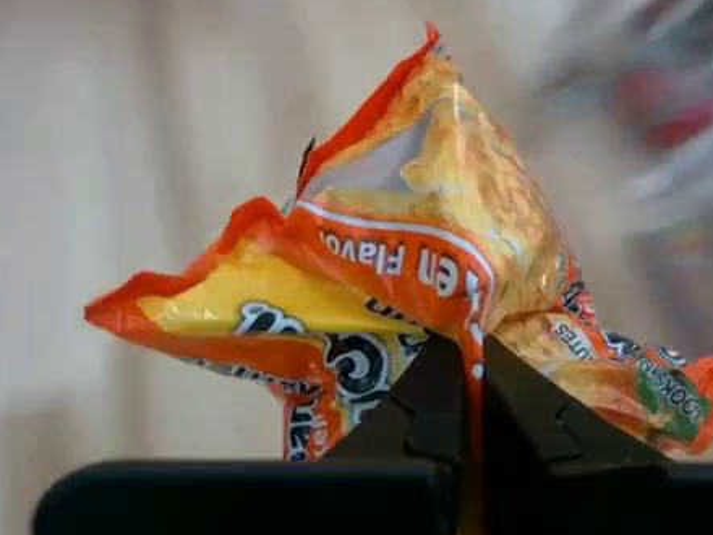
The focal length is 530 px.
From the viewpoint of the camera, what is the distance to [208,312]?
11.0 cm

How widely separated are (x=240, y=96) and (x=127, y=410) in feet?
0.596

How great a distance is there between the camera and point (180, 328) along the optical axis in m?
0.109

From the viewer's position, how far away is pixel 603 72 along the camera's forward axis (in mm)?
414

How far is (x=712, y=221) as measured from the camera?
0.378m

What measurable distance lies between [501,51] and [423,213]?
34.3 centimetres

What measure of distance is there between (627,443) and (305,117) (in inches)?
11.45

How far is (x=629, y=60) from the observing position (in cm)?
42.9

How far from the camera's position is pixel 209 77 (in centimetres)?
31.4

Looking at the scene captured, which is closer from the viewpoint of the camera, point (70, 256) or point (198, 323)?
point (198, 323)

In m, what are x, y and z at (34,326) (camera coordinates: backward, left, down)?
(-0.241, 0.137, 0.025)

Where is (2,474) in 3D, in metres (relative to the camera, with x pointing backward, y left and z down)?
(-0.218, 0.136, 0.080)

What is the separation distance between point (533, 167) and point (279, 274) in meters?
0.286

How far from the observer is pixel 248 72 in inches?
12.70

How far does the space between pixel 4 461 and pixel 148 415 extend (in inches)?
2.04

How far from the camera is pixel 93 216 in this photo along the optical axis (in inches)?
10.46

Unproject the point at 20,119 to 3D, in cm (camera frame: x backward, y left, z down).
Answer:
(-27.6, 16.4, -7.3)

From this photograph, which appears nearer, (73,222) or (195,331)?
(195,331)

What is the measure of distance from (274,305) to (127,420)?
159 mm

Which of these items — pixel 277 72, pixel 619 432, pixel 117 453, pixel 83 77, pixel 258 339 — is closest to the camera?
pixel 619 432

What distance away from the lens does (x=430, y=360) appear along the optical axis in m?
0.088

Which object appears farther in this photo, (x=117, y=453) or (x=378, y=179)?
(x=117, y=453)

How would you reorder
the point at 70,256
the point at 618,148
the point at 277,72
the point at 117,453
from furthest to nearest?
the point at 618,148 > the point at 277,72 > the point at 70,256 > the point at 117,453
